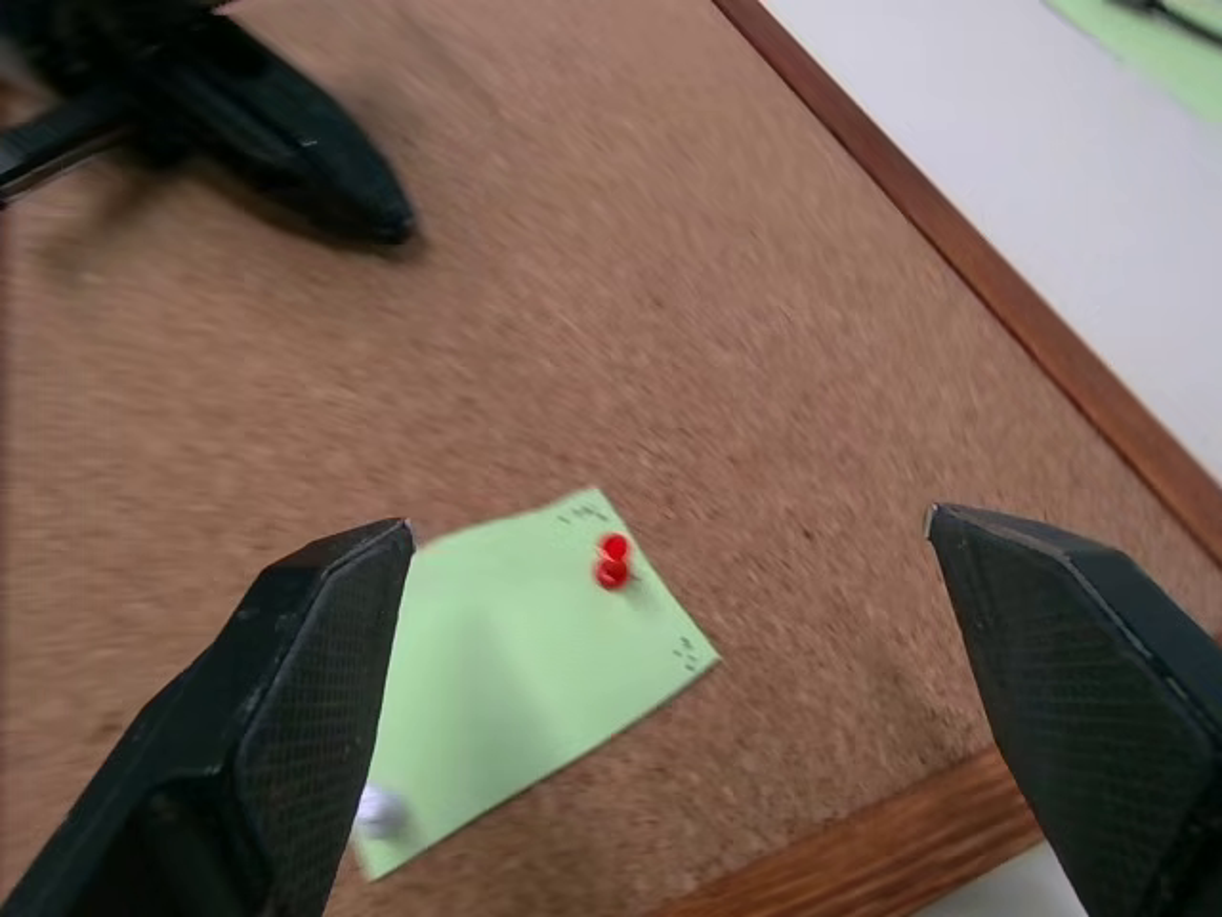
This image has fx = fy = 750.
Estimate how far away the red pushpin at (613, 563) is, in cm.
16.1
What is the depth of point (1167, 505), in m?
0.195
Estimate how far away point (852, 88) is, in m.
0.293
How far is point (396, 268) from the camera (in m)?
0.208
